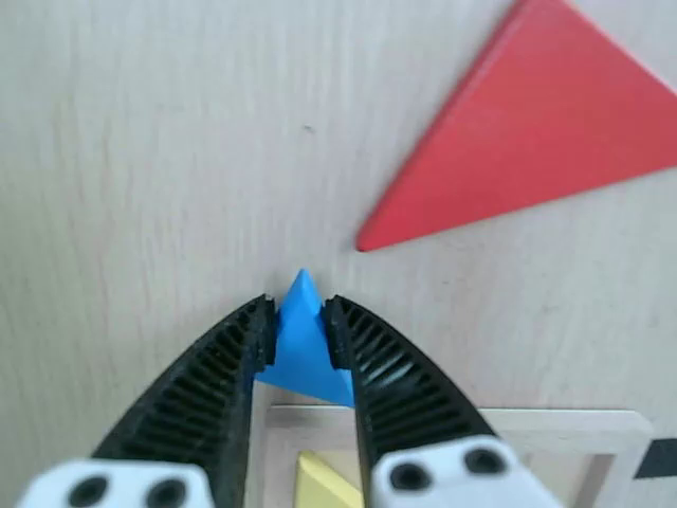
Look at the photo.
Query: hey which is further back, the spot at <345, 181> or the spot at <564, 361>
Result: the spot at <564, 361>
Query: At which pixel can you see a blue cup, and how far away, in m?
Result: no blue cup visible
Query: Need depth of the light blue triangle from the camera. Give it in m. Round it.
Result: 0.12m
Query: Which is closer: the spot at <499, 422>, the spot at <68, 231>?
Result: the spot at <68, 231>
